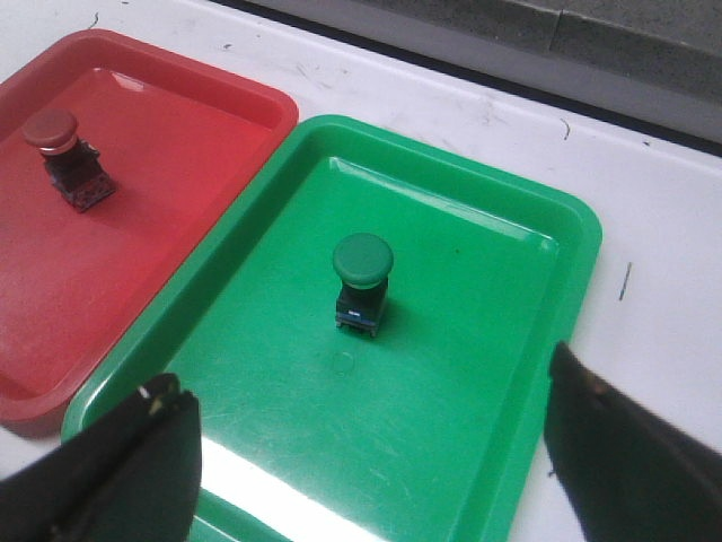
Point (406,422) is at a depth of 36 cm.
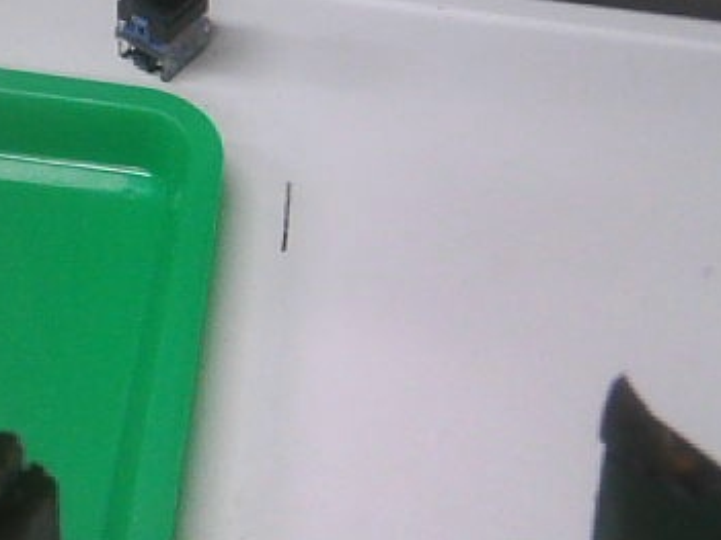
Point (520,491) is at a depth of 38 cm.
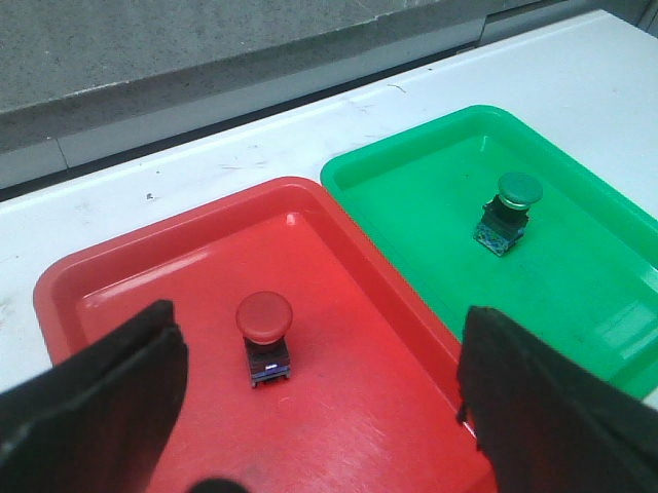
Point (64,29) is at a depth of 53 cm.
